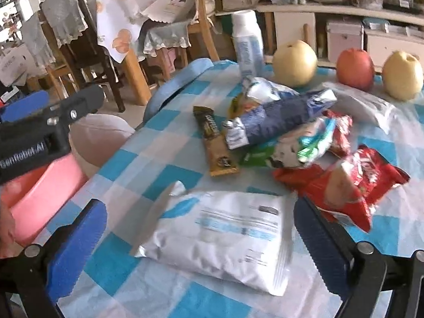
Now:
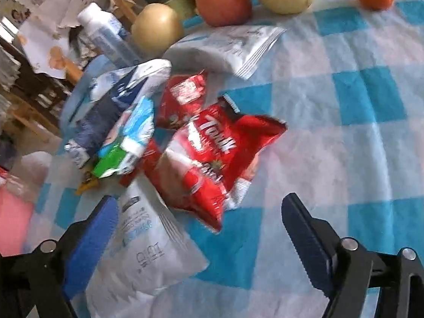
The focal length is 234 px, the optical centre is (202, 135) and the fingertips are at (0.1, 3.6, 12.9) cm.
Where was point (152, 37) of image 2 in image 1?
[299, 68]
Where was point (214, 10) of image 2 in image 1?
[355, 74]
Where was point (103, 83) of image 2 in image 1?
[263, 85]
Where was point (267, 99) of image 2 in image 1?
[392, 153]
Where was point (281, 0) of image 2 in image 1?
[400, 87]
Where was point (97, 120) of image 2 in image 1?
[275, 114]
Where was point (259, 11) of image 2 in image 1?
[377, 87]
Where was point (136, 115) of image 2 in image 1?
[328, 126]
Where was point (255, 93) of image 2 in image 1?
[384, 146]
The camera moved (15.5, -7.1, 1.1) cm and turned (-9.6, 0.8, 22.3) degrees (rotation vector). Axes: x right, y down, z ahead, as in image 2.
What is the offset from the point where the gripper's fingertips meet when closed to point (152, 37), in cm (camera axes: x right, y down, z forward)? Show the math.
Same point in image 1: (299, 68)
Lens distortion: too large to triangulate
Estimated depth ≈ 30.4 cm
Right of the camera ≈ -7.0 cm
Down from the camera ≈ -14.0 cm
From the fingertips = (right, down, depth) − fingertips = (-7.0, -14.0, 30.4) − (0.1, 3.6, 12.9) = (-7.1, -17.6, 17.5) cm
Between the fingers? no
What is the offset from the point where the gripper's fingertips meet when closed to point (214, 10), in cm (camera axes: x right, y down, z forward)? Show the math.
Same point in image 1: (355, 74)
Lens distortion: too large to triangulate
Estimated depth ≈ 26.6 cm
Right of the camera ≈ 1.5 cm
Down from the camera ≈ -15.9 cm
From the fingertips = (right, down, depth) − fingertips = (1.5, -15.9, 26.6) − (0.1, 3.6, 12.9) = (1.4, -19.5, 13.7) cm
Between the fingers? no
